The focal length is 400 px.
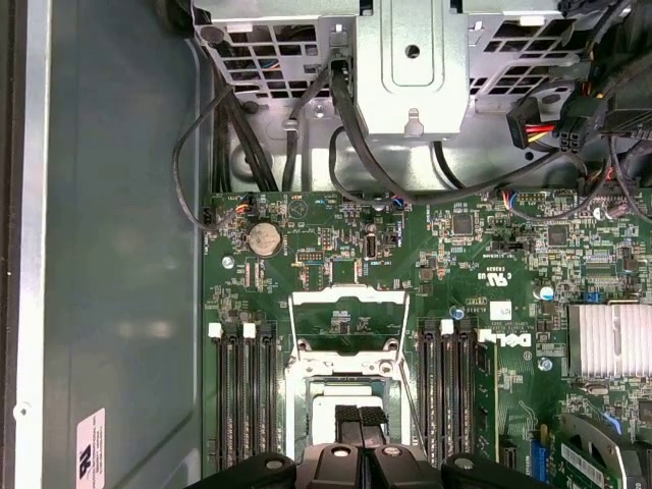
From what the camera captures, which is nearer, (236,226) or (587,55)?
(587,55)

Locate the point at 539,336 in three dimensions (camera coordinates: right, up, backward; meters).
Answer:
(0.131, -0.053, -0.245)

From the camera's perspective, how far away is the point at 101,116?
0.495 feet

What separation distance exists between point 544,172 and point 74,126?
0.260 metres

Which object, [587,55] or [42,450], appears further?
[587,55]

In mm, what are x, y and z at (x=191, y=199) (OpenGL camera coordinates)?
(-81, 31, -243)

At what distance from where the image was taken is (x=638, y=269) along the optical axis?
243 millimetres

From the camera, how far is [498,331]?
0.807 feet

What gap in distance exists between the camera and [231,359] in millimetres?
248

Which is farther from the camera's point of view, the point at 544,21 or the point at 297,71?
the point at 297,71

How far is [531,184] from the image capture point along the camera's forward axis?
26.0 centimetres

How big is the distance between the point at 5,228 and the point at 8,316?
0.076 feet

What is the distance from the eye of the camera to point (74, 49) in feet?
0.444

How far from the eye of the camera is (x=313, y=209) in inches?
9.98

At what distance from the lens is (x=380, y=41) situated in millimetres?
173

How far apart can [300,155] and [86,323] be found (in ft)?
0.560

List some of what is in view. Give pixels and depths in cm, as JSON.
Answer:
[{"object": "cpu cover", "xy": [348, 292], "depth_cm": 24.6}, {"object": "motherboard", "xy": [480, 266], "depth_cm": 24.8}]

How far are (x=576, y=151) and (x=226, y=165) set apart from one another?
0.660 feet
